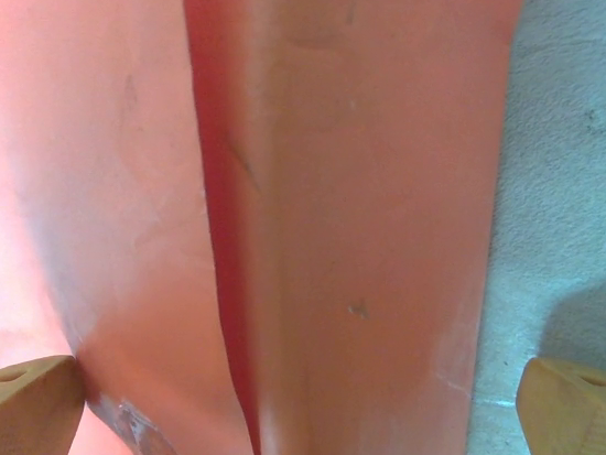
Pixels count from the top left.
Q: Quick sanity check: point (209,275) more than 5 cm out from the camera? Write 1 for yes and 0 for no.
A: 1
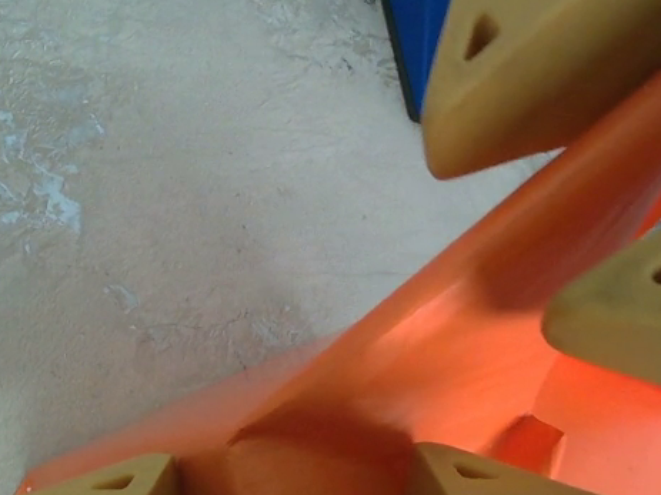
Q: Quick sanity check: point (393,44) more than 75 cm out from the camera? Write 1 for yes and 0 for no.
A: 0
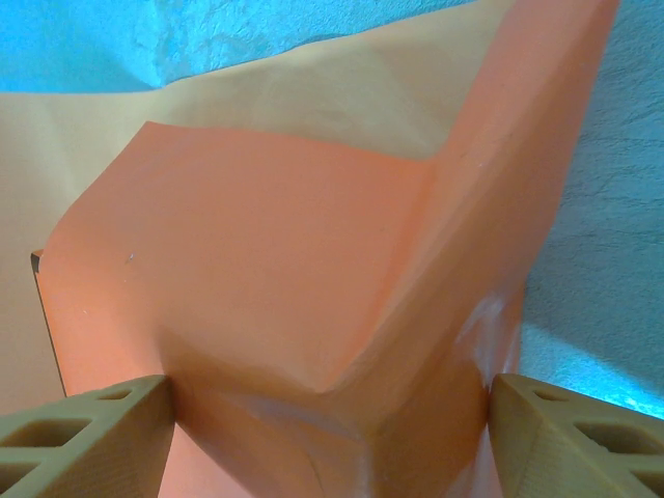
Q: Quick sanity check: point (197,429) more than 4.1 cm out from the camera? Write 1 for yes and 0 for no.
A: 1
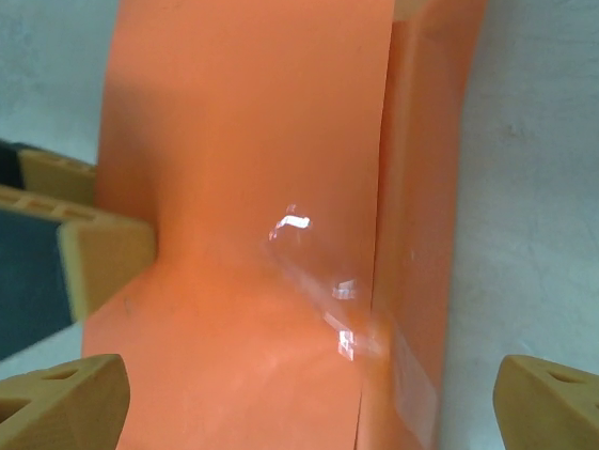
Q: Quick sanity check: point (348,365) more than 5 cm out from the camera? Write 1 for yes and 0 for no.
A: 1
